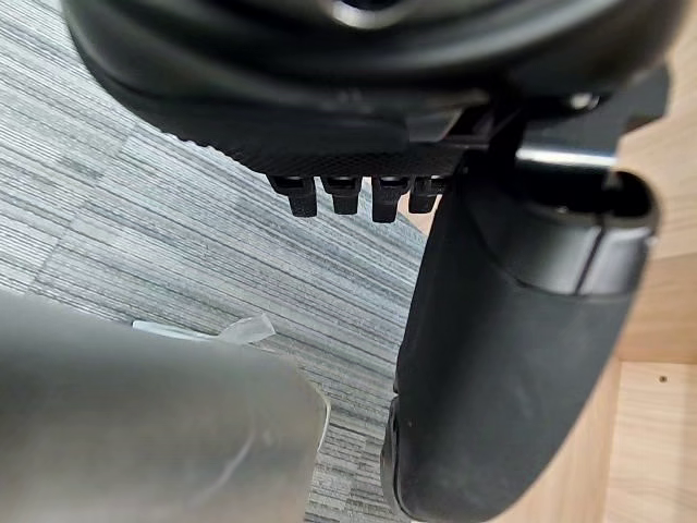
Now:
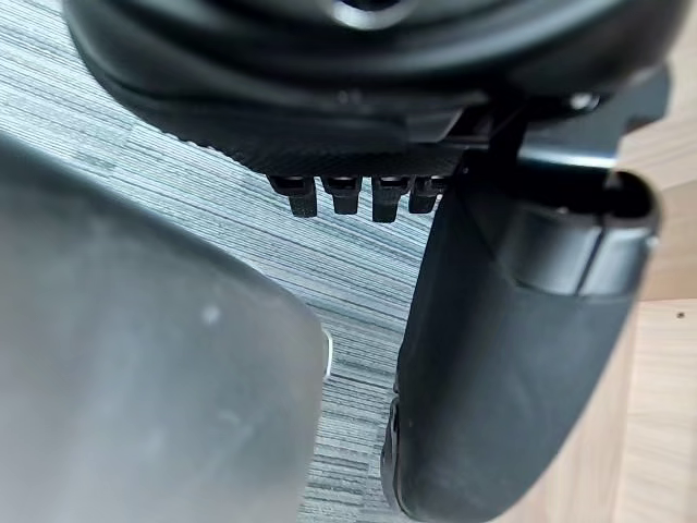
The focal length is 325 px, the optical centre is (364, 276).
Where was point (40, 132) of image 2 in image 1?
[27, 132]
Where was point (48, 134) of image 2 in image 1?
[35, 135]
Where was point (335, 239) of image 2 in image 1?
[327, 272]
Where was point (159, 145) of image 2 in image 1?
[153, 159]
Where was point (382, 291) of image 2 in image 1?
[370, 330]
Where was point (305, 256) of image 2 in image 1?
[293, 287]
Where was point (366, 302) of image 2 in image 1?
[352, 340]
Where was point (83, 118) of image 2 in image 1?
[75, 123]
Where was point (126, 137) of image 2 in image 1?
[119, 148]
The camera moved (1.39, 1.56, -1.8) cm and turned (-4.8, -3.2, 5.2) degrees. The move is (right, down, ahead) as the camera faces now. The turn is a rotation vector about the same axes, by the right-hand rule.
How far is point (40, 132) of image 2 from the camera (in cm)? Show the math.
In image 1: (27, 132)
Lens distortion: too large to triangulate
Depth by eye ≈ 41.4 cm
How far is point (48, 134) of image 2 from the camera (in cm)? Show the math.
In image 1: (35, 135)
Lens distortion: small
Without the rotation = (35, 135) rotated by (4.8, 3.2, -5.2) degrees = (47, 140)
Parallax in y = 140 - 134 = 6 px, too small to triangulate
Depth by eye ≈ 41.7 cm
